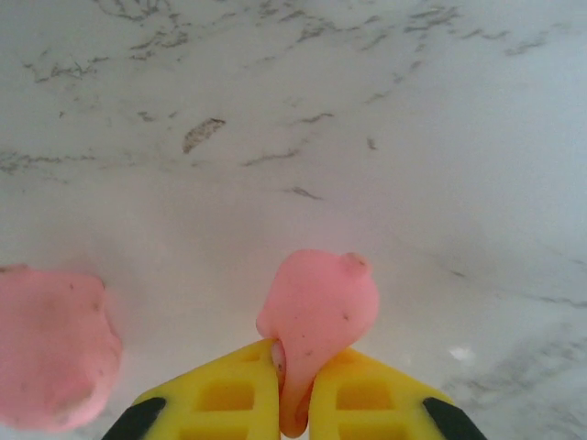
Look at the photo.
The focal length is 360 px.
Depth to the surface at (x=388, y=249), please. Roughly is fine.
Depth: 11cm.

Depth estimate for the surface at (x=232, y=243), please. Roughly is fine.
It's roughly 11cm from the lens.

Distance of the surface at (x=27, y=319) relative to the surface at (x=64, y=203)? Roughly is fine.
My estimate is 4cm.

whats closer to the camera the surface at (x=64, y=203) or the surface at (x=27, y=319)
I'd say the surface at (x=27, y=319).

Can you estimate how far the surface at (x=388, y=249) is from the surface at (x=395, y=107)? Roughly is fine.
Estimated: 4cm.

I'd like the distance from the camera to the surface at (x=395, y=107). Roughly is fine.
I'd say 10cm.

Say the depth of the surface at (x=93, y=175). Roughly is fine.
11cm or so.

